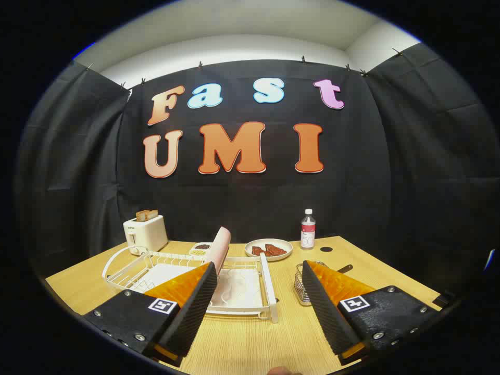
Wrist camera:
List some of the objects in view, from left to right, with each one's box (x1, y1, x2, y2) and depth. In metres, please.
white wire dish rack: [102, 246, 279, 323]; 0.400 m
white toaster: [123, 215, 168, 255]; 0.574 m
bread slice: [136, 210, 158, 222]; 0.592 m
orange letter: [143, 130, 183, 178]; 0.848 m
orange letter: [148, 85, 185, 126]; 0.806 m
blue letter: [188, 83, 223, 109]; 0.807 m
orange letter: [198, 122, 266, 174]; 0.828 m
white plate: [245, 239, 293, 261]; 0.715 m
blue letter: [253, 78, 284, 103]; 0.803 m
orange letter: [294, 123, 323, 173]; 0.843 m
metal wire basket: [294, 261, 327, 306]; 0.305 m
clear plastic bottle: [301, 209, 316, 250]; 0.673 m
pink letter: [314, 79, 344, 109]; 0.795 m

